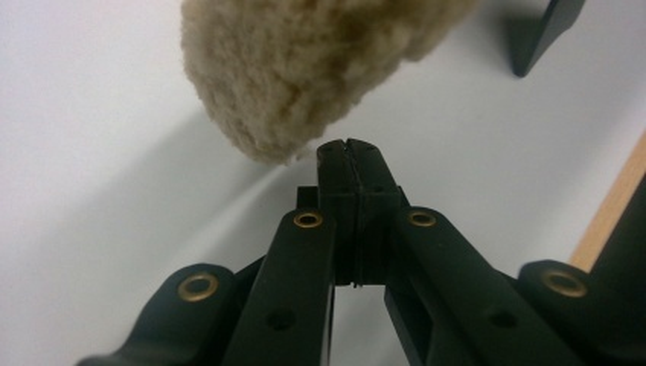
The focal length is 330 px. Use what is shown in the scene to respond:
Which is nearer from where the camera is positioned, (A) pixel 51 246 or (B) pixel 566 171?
(A) pixel 51 246

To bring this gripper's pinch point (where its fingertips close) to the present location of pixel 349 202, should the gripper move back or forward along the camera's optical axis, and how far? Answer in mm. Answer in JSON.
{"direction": "back", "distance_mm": 23}

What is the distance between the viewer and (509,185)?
0.14 meters

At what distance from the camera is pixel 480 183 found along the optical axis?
13.3 centimetres

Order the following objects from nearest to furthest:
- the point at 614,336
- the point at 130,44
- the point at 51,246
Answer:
1. the point at 614,336
2. the point at 51,246
3. the point at 130,44

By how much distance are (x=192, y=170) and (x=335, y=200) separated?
6.3 centimetres

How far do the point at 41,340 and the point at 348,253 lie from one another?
0.10 meters

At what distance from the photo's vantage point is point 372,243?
0.291 feet

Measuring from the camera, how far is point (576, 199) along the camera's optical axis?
5.38 inches

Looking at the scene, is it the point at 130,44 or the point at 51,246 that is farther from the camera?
the point at 130,44

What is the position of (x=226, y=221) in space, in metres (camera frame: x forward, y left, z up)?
(0.116, 0.034, -0.014)

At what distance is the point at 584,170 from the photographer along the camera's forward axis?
141 millimetres

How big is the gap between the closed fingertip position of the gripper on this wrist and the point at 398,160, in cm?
3.5

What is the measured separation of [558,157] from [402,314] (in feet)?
0.37

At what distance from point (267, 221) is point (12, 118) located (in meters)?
0.10

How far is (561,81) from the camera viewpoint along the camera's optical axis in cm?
15.5

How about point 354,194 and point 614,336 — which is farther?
point 354,194

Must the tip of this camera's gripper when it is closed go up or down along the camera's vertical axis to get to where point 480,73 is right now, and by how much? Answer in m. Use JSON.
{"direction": "up", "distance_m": 0.045}

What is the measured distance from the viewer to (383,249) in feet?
0.29

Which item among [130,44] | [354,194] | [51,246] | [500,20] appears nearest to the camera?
[354,194]

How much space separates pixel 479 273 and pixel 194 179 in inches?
3.84

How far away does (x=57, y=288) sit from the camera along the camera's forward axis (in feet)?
0.34

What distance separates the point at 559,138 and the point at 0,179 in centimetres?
21.8

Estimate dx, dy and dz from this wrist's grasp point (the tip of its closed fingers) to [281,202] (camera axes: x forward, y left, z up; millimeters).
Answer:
(13, 20, -12)

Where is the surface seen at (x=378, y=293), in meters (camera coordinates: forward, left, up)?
(0.110, -0.018, -0.037)

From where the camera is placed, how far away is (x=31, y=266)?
0.10m

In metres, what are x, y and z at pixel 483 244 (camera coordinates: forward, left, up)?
(0.125, -0.061, -0.023)
